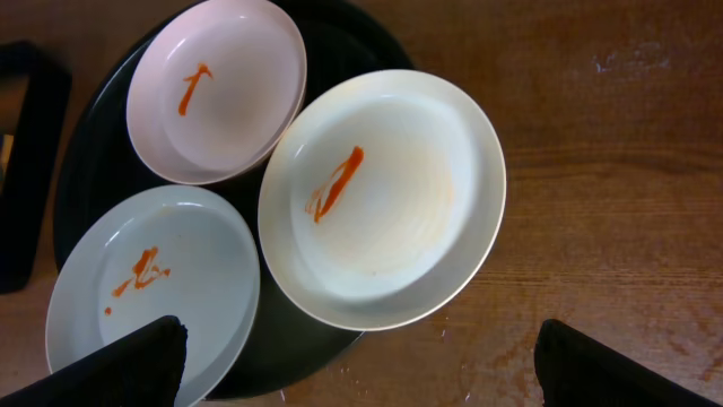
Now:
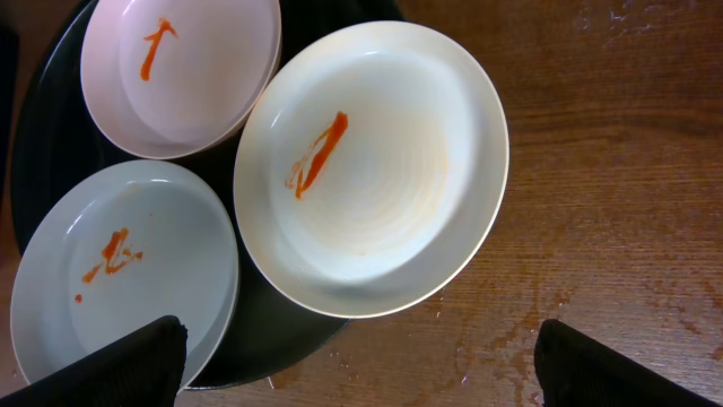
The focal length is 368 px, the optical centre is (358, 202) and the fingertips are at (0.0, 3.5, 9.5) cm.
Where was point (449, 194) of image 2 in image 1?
[453, 220]
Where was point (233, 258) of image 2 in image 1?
[254, 277]
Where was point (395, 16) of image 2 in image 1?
[407, 65]
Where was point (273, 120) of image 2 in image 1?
[297, 152]
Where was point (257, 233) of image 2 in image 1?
[277, 253]
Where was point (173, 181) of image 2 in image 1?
[203, 205]
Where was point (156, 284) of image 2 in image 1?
[181, 299]
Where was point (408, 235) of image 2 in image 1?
[416, 257]
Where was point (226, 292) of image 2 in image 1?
[246, 308]
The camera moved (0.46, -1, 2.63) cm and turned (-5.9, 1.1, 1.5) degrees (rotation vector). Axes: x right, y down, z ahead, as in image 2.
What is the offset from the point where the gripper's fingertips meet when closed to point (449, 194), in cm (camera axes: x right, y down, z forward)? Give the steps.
Same point in image 1: (453, 220)
Lens distortion: small
With the camera's turn undone = (453, 220) rotated by (5.9, -1.1, -1.5) degrees = (445, 180)
Parallax in y = 180 - 194 = -14 px
Pixels from centre = 180 - 202 = -22 px
Depth = (focal length * move down - pixels from centre * move ahead) / parallax = (368 * (-1) - (-22) * 2.63) / (-14) = (-368 - (-57.86)) / (-14) = -310.14 / (-14) = 22.2 cm
Right of the camera = (x - centre x) * depth / focal length = (449 - 358) * 22.2 / 368 = 5.5 cm
Down from the camera = (y - centre y) * depth / focal length = (194 - 202) * 22.2 / 368 = -0.5 cm
From the fingertips = (right, down, depth) - fingertips = (5.5, -0.5, 22.2) - (0.0, 3.5, 9.5) = (5.5, -4.0, 12.7) cm
Between the fingers? no
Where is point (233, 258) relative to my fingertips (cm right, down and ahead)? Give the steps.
Same point in image 1: (254, 277)
Lens distortion: small
With the camera's turn undone = (254, 277) rotated by (5.9, -1.1, -1.5) degrees = (250, 241)
Parallax in x = 250 - 233 = 17 px
Pixels from centre = 250 - 358 = -108 px
Depth = (focal length * move right - pixels from centre * move ahead) / parallax = (368 * 0.46 - (-108) * 2.63) / 17 = (169.28 - (-284.04)) / 17 = 453.32 / 17 = 26.7 cm
Right of the camera = (x - centre x) * depth / focal length = (233 - 358) * 26.7 / 368 = -9.1 cm
Down from the camera = (y - centre y) * depth / focal length = (258 - 202) * 26.7 / 368 = 4.1 cm
From the fingertips = (right, down, depth) - fingertips = (-9.1, 4.1, 26.7) - (0.0, 3.5, 9.5) = (-9.1, 0.6, 17.2) cm
Between the fingers? no
